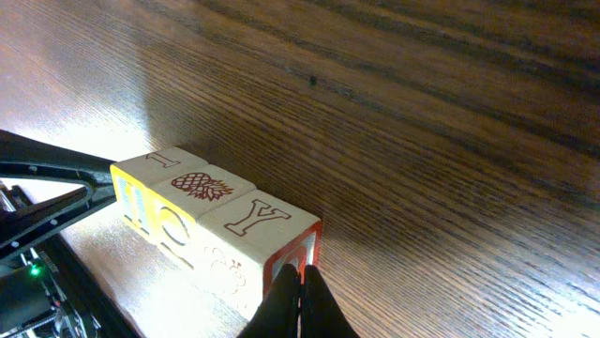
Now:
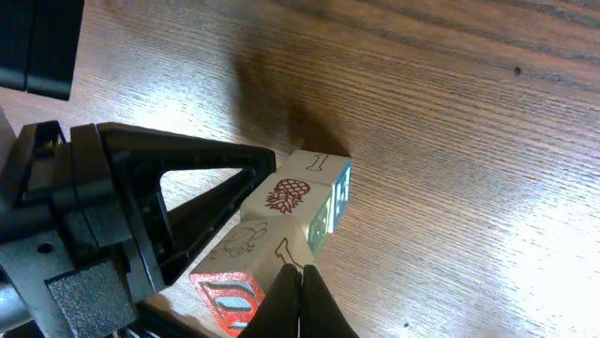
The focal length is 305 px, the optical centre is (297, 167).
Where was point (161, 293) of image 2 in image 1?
[108, 278]
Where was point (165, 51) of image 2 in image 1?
[75, 43]
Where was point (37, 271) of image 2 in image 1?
out of view
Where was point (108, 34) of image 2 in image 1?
[45, 25]
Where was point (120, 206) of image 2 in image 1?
moved
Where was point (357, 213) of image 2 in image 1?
hidden
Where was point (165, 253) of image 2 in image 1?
moved
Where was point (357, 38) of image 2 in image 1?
[183, 35]
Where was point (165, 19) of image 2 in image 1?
[71, 12]
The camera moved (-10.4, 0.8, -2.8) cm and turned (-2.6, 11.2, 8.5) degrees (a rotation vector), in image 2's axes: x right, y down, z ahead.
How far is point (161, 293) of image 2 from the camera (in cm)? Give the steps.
Match in image 1: (108, 278)
Lens distortion: small
Corrected for the turn = (108, 278) rotated by (2.6, -11.2, -8.5) degrees = (40, 313)
Shift in x = 40 - 161 = -121 px
Pixels from centre = 40 - 297 = -257 px
Depth = (focal length * move right - pixels from centre * move ahead) / shift = (305 * (-10.4) - (-257) * (-2.8)) / (-121) = (-3172 - 719.6) / (-121) = -3891.6 / (-121) = 32.2 cm
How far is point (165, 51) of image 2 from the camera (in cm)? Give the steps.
Match in image 1: (75, 43)
Lens distortion: small
Corrected for the turn = (75, 43) rotated by (2.6, -11.2, -8.5) degrees = (-61, 47)
Shift in x = -61 - 165 = -226 px
Pixels from centre = -61 - 297 = -358 px
Depth = (focal length * move right - pixels from centre * move ahead) / shift = (305 * (-10.4) - (-358) * (-2.8)) / (-226) = (-3172 - 1002.4) / (-226) = -4174.4 / (-226) = 18.5 cm
